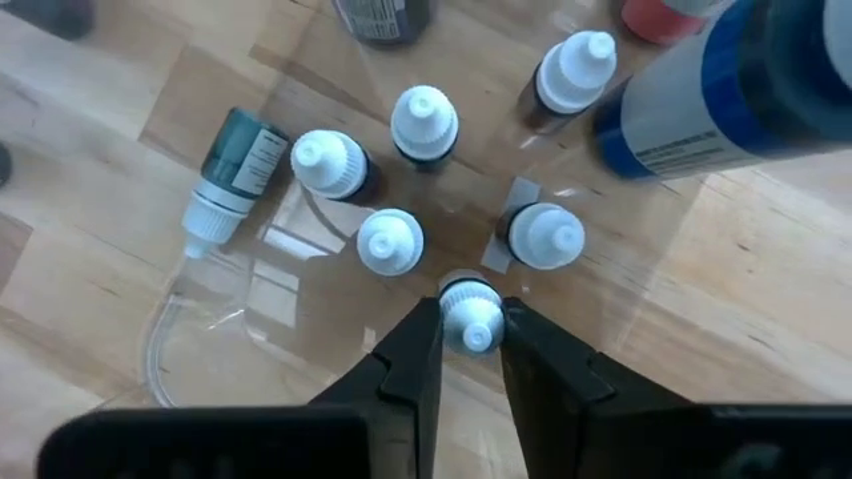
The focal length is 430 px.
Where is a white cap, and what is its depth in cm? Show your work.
Pixel: (424, 119)
Endpoints: (413, 157), (436, 89)
Size in the image = sqrt((436 - 413)**2 + (157 - 89)**2) = 72 px
Real size ~ 1.9 cm
Distance = focal length * real size / size in the image = 430 * 1.9 / 72 = 11.3 cm
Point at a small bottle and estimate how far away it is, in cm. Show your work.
Pixel: (249, 145)
Endpoints: (190, 257), (260, 123)
Size in the image = sqrt((260 - 190)**2 + (257 - 123)**2) = 151 px
Real size ~ 4.8 cm
Distance = focal length * real size / size in the image = 430 * 4.8 / 151 = 13.7 cm
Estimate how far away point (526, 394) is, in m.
0.082
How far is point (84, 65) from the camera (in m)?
0.150
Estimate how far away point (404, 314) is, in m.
0.152
